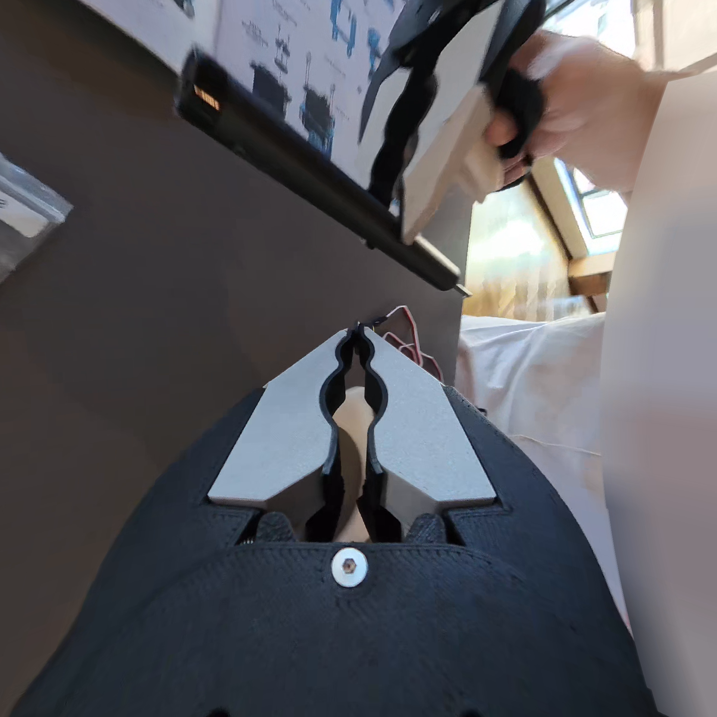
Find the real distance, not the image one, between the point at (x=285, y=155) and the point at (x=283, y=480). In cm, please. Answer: ~9.4 cm
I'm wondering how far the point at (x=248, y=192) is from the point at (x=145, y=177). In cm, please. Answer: Looks like 5.5 cm.
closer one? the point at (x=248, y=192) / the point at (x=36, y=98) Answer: Looks like the point at (x=36, y=98).
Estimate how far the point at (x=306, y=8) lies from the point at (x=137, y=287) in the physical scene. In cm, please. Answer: ~23.8 cm
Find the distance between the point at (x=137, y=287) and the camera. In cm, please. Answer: 14.7 cm.
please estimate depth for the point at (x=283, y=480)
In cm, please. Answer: Roughly 6.8 cm.
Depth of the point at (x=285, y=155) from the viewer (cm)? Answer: Approximately 9.3 cm.
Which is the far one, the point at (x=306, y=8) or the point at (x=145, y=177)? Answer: It's the point at (x=306, y=8).
